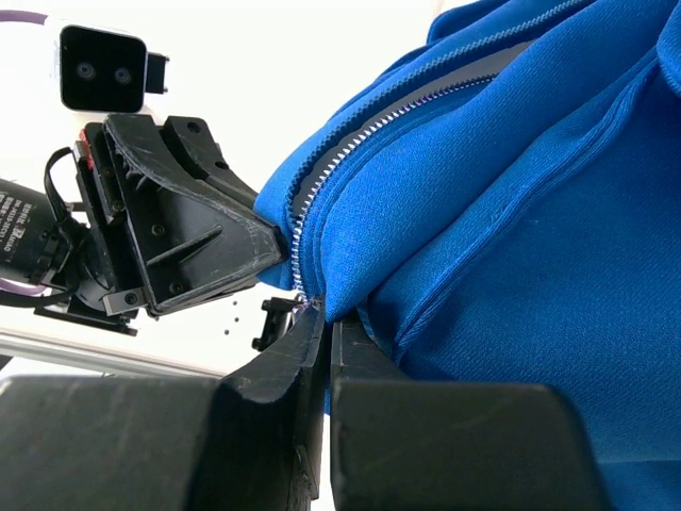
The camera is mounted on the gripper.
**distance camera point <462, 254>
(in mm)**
119 mm

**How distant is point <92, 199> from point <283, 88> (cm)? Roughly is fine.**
56 cm

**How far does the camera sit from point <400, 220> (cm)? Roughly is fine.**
12 cm

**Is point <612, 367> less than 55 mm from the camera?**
nope

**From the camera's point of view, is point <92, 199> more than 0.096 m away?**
yep

